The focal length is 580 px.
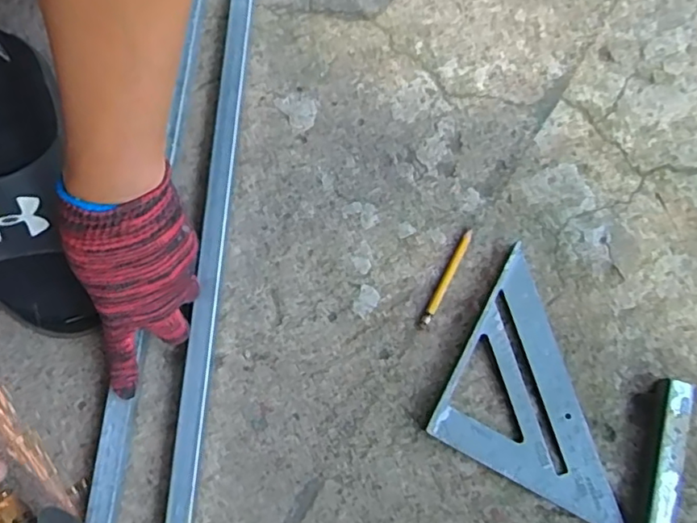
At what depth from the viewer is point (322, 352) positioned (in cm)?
49.2

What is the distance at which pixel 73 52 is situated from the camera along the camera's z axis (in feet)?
0.963

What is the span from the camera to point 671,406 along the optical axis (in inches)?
18.42

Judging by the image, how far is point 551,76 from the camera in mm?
553

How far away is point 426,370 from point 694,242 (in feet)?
0.866

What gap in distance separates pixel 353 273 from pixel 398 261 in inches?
1.64

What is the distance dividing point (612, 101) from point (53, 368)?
1.826 ft

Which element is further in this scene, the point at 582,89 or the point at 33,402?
the point at 582,89

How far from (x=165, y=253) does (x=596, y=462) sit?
1.240 feet

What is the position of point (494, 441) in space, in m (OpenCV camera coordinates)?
(0.118, 0.146, 0.470)

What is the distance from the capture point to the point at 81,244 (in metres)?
0.390

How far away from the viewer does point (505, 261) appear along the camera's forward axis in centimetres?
50.9

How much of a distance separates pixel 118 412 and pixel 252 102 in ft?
0.985

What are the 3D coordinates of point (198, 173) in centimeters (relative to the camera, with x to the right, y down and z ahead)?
(-13.7, -8.1, 52.3)

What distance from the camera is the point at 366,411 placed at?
1.580 ft

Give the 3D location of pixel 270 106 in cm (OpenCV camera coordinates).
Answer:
(-7.4, -14.6, 54.3)

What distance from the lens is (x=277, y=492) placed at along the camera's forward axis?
465 mm

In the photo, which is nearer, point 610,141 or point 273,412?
point 273,412

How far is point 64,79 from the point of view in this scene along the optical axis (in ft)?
1.021

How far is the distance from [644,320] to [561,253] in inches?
3.47

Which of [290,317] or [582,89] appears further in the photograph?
[582,89]
